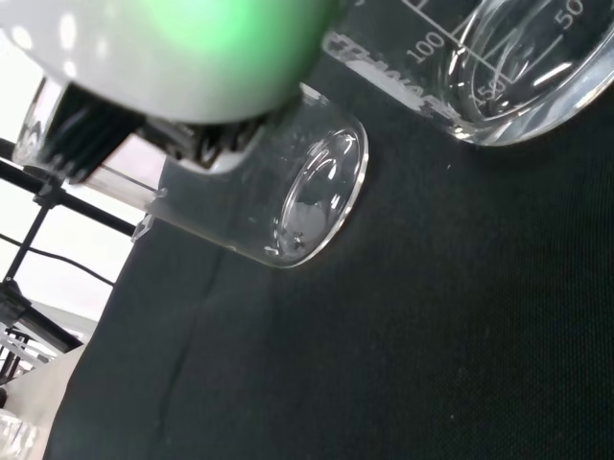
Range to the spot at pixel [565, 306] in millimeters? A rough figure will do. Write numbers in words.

one hundred four millimetres

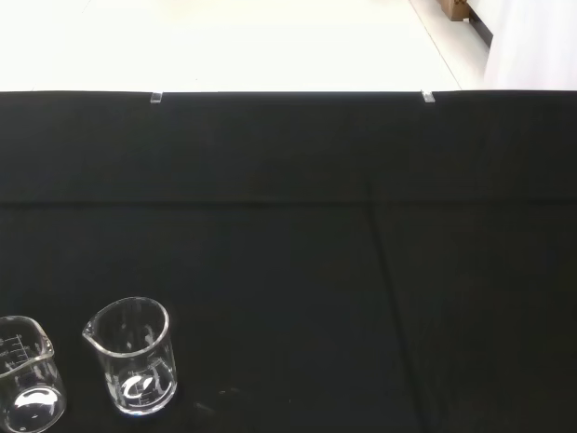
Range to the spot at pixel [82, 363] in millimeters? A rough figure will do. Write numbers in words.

five hundred eighty-seven millimetres

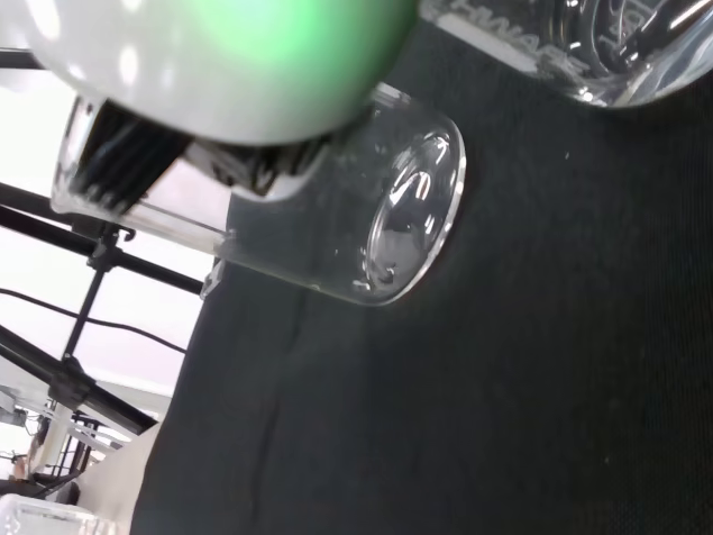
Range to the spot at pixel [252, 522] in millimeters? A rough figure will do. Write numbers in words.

two hundred forty-nine millimetres

